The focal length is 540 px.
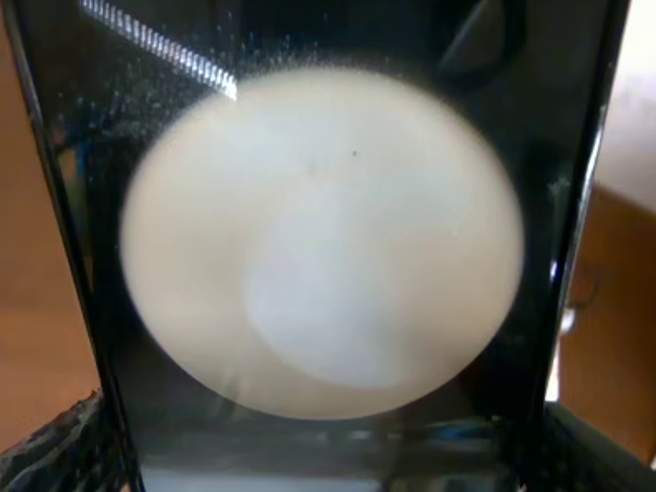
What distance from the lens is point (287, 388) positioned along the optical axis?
86mm

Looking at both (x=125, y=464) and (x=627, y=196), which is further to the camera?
(x=627, y=196)

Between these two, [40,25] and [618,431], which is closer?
[40,25]

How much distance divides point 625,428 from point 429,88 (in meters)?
0.96

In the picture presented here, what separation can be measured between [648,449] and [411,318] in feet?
3.25

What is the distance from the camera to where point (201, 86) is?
2.70 inches

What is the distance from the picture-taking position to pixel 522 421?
3.56 inches

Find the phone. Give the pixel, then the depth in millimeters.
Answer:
(318, 254), 76 millimeters

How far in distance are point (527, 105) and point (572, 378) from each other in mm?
853

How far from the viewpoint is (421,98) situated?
69 mm

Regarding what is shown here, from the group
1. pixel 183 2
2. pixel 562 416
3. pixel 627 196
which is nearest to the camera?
pixel 183 2

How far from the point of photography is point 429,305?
8.0 cm

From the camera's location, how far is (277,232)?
0.247 ft

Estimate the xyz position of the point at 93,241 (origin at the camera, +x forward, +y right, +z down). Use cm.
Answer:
(7.7, -3.3, -0.1)

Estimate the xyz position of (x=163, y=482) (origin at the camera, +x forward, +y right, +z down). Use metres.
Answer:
(0.096, -0.029, 0.042)

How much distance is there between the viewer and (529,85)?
6.8 cm

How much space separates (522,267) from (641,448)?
97.1cm

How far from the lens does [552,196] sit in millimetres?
74
